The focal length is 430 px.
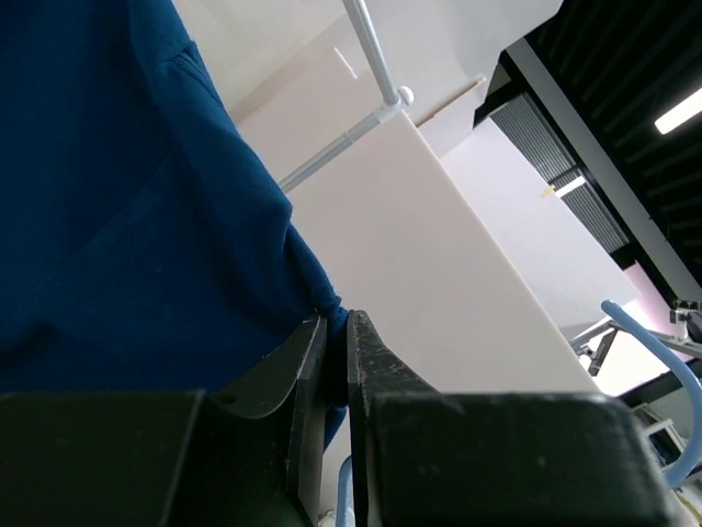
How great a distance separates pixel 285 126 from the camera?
841 millimetres

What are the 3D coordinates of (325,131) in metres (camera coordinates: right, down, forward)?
(-0.055, -0.265, 0.823)

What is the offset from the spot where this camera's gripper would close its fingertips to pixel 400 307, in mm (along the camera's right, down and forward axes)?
(93, 55, 649)

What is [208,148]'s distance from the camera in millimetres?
147

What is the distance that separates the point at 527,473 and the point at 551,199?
2.142 m

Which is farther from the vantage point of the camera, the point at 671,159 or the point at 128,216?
the point at 671,159

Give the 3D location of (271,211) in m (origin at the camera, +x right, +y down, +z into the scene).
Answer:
(-0.028, -0.020, 0.146)

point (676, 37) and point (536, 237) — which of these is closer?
point (536, 237)

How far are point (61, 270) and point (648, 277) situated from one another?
4.273m

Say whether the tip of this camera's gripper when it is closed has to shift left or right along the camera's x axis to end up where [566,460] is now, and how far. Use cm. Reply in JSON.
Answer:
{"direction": "right", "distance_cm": 2.1}

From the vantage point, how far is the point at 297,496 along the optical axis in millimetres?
69

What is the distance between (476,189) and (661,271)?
2.487m

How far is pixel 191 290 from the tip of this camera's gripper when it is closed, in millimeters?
57

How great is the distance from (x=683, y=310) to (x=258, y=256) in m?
1.604

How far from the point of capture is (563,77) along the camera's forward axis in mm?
3469

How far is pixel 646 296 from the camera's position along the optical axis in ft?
11.720

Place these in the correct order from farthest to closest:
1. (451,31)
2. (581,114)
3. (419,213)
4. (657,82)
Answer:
(581,114)
(657,82)
(451,31)
(419,213)

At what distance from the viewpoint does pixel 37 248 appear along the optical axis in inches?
6.64

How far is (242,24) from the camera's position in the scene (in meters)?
0.666

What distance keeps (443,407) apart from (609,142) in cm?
413.4

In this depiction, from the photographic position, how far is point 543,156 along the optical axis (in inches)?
145.77

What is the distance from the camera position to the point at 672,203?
3199mm

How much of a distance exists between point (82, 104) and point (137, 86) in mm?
24

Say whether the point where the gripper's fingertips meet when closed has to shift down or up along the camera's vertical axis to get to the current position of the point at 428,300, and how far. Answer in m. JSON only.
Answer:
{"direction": "down", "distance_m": 0.040}

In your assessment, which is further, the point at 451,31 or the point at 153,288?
the point at 451,31

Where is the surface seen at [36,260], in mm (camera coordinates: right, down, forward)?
(-126, -4, 169)

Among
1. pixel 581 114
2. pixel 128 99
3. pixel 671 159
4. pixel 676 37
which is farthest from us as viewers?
pixel 581 114
